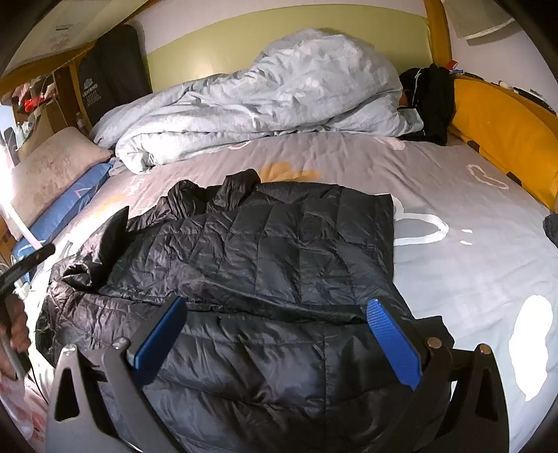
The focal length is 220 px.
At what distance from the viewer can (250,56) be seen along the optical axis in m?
0.698

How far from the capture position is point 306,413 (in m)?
0.098

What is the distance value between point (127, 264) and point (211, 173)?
326 millimetres

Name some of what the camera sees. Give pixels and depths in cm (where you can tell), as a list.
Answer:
- black quilted puffer jacket (251,265): 22.5 cm
- crumpled grey duvet (251,94): 58.2 cm
- bed (471,279)

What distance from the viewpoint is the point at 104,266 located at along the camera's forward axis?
10.03 inches

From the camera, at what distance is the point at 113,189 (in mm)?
635

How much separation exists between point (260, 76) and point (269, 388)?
29.04 inches

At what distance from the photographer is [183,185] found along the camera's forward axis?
0.365 meters

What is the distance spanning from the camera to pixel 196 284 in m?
0.200

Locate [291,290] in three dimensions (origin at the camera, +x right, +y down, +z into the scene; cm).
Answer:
(1.3, 5.0, 19.2)

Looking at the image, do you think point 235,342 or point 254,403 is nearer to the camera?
point 254,403

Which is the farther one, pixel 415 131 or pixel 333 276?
pixel 415 131

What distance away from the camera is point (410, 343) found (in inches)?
2.40

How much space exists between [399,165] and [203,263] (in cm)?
41.4

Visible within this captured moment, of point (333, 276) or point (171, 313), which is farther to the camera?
point (333, 276)

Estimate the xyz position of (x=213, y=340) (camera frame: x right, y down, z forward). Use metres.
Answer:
(-0.051, 0.083, 0.150)

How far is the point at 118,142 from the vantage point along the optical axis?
650mm

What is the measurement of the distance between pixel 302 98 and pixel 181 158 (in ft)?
1.405
